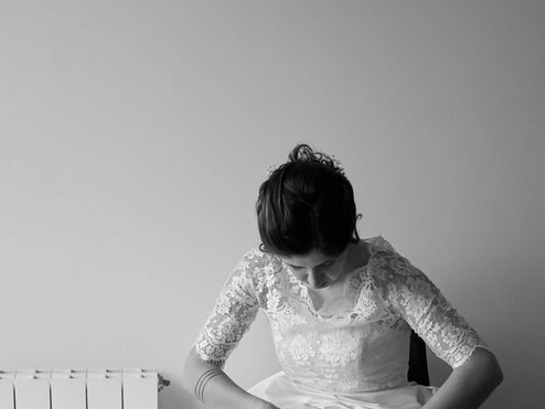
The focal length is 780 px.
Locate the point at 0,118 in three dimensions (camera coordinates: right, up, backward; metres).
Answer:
(-0.79, 0.25, -2.26)

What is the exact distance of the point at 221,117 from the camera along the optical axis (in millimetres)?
2316

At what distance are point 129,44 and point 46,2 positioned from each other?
0.86 feet

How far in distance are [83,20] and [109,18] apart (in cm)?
8

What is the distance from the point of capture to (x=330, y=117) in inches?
92.4

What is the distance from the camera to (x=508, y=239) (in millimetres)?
2439

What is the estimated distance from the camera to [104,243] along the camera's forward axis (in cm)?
232

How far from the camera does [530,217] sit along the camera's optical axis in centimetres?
244

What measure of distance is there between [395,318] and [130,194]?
876 millimetres

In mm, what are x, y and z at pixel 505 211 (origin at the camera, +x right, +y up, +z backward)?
(723, -20, -2430)

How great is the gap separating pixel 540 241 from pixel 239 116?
102 centimetres

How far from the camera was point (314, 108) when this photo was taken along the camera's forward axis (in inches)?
92.1

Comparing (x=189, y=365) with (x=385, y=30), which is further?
(x=385, y=30)

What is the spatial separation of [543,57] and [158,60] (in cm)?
116

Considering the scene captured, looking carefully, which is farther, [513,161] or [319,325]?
[513,161]

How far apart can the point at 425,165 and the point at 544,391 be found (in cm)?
83

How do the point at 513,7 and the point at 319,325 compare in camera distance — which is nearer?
the point at 319,325

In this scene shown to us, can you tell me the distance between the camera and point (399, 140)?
2373mm

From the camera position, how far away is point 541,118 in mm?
2409

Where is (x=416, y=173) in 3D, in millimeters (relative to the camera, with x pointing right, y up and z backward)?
(439, 94, -2389)

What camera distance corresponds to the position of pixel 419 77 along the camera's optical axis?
2357mm
